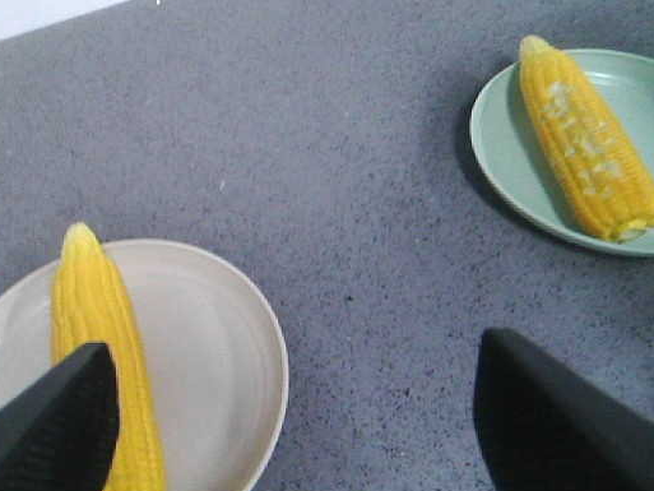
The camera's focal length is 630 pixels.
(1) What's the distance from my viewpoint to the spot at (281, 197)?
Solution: About 17.9 in.
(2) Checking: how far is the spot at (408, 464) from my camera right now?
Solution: About 13.6 in.
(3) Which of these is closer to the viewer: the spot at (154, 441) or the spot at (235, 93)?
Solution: The spot at (154, 441).
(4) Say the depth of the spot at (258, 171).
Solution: About 18.5 in.
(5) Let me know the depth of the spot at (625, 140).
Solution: About 16.5 in.
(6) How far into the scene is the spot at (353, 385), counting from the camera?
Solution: About 14.6 in.
